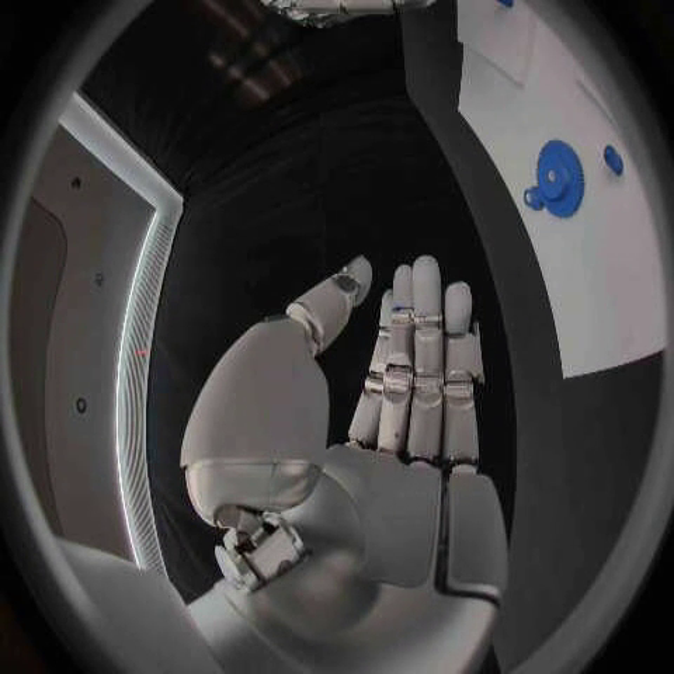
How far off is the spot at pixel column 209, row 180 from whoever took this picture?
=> The distance between the lens and the spot at pixel column 209, row 180 is 115.8 centimetres.
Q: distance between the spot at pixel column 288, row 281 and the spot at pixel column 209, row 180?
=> The straight-line distance between the spot at pixel column 288, row 281 and the spot at pixel column 209, row 180 is 128.7 centimetres.
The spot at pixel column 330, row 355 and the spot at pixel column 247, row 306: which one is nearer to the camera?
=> Between the spot at pixel column 330, row 355 and the spot at pixel column 247, row 306, the one more in the foreground is the spot at pixel column 330, row 355.
